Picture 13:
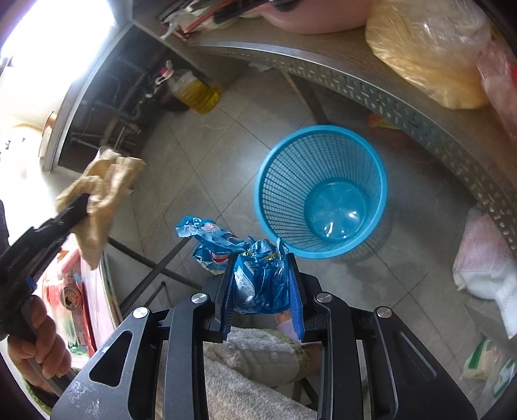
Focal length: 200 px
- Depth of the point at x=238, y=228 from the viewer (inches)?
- The depth is 26.6 inches.
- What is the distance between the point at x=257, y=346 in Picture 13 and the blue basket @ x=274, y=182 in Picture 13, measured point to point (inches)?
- About 13.0 inches apart.
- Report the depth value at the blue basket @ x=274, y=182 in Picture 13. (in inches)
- The blue basket @ x=274, y=182 in Picture 13 sits about 16.9 inches away.
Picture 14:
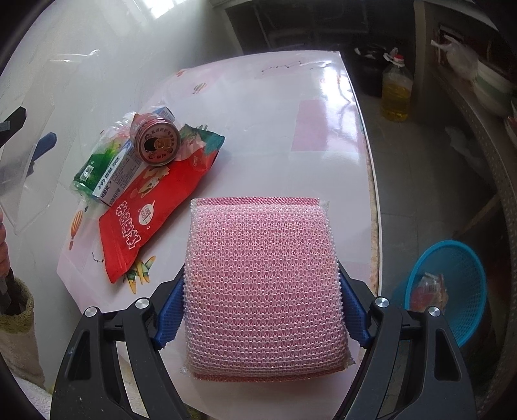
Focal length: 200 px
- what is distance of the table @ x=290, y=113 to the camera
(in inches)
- Looks like 8.7 inches.
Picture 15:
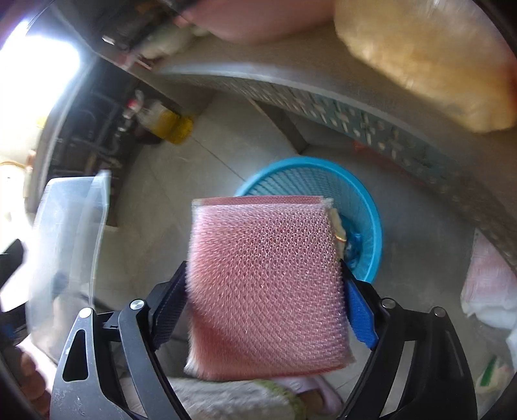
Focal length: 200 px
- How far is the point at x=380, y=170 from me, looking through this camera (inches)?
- I'd say 16.3 inches.
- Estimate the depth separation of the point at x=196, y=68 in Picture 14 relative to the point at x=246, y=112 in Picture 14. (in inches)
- The point at x=196, y=68 in Picture 14 sits 9.6 inches further back.
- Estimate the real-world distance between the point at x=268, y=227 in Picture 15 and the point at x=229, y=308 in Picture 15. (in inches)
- I get 1.7 inches.
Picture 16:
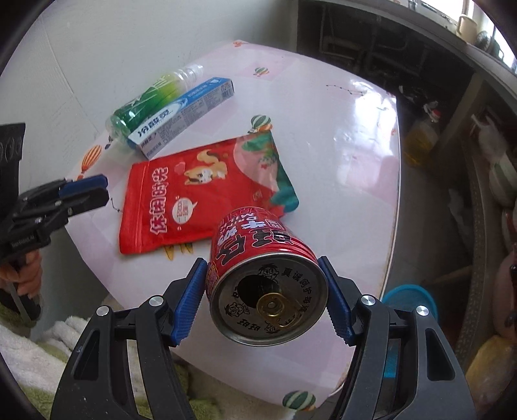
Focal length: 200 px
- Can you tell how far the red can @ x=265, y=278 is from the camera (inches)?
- Approximately 3.4 inches.
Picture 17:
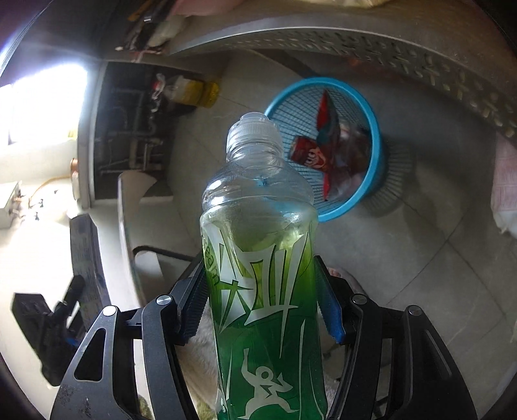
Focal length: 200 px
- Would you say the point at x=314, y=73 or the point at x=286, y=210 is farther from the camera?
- Looks like the point at x=314, y=73.
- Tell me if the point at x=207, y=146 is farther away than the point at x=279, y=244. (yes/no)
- yes
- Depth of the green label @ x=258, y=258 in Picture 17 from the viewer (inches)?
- Looks like 3.5 inches.
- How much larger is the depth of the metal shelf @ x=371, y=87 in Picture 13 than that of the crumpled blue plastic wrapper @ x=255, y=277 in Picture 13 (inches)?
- 3.0 inches more distance.
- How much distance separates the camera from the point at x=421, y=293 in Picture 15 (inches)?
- Depth: 12.2 inches.
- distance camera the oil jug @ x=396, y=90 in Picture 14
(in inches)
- Its depth is about 25.0 inches.
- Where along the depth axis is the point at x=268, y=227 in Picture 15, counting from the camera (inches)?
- About 3.9 inches.
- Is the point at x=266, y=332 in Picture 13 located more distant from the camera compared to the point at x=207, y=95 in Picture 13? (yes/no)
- no
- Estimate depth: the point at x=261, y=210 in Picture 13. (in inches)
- Roughly 15.1 inches.
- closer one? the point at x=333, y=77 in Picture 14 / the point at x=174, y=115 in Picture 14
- That would be the point at x=333, y=77 in Picture 14.
